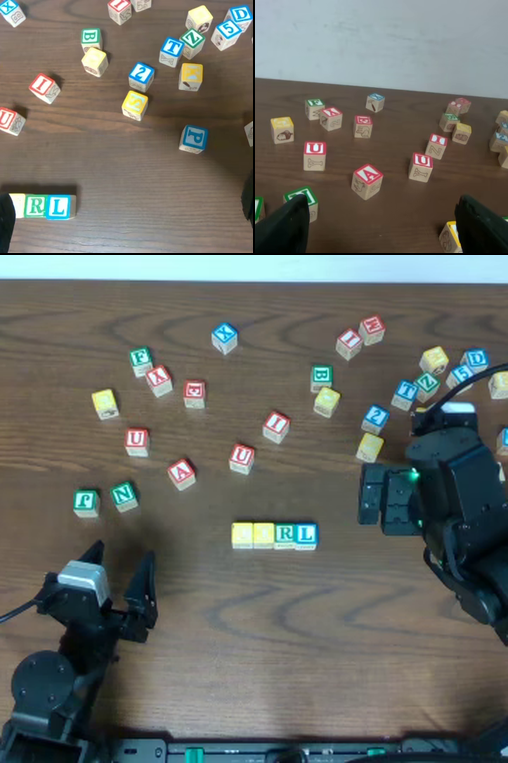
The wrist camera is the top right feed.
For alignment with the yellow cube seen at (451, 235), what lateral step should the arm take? Looks like 0.078 metres right.
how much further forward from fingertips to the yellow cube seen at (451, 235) Approximately 0.100 metres.
